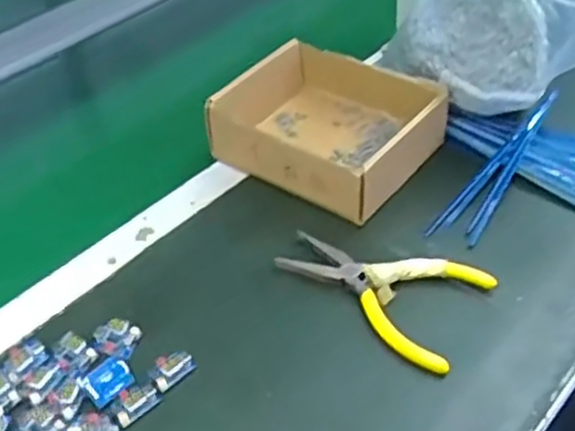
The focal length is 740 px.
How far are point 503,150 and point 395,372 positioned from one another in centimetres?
24.1

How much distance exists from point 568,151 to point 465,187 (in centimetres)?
10.2

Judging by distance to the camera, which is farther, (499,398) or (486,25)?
(486,25)

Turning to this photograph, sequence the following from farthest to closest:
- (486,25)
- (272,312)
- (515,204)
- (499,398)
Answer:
(486,25)
(515,204)
(272,312)
(499,398)

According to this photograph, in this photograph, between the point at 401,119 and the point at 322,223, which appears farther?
the point at 401,119

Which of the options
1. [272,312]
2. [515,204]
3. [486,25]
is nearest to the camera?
[272,312]

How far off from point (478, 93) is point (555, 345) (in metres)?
0.22

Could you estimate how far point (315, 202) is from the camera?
1.953 feet

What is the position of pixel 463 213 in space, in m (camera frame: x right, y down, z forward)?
(0.139, -0.002, 0.582)

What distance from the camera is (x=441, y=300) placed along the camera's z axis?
517 millimetres

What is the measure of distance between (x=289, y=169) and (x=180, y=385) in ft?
0.68

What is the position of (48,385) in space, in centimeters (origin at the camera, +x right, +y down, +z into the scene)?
(-15.4, 10.9, 47.6)

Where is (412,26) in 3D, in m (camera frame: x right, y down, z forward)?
(0.112, -0.169, 0.656)

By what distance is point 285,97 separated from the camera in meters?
0.71

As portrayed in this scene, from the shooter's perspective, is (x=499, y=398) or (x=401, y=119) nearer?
(x=499, y=398)

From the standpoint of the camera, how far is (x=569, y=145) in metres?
0.64

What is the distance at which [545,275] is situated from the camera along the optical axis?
0.54 m

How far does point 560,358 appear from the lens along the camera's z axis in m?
0.48

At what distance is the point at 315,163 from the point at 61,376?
0.803 ft

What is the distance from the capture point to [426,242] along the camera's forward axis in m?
0.57

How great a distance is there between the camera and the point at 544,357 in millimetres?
487

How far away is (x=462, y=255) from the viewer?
1.840 feet

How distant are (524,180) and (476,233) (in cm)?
7.9
